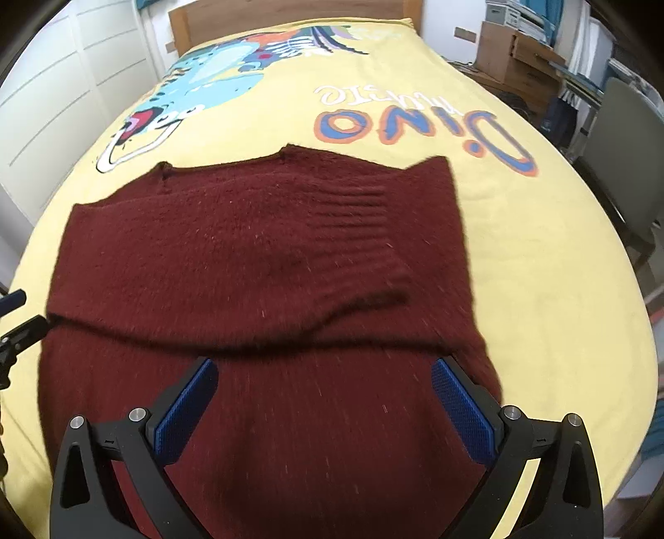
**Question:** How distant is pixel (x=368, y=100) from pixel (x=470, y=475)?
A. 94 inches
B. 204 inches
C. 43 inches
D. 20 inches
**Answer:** D.

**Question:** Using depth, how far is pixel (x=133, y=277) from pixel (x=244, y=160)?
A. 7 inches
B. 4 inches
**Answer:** A.

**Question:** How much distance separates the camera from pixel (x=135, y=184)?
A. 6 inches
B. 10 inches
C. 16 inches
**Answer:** B.

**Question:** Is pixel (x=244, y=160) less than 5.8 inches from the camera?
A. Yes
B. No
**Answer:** B.

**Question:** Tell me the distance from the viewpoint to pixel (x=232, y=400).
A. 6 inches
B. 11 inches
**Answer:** A.

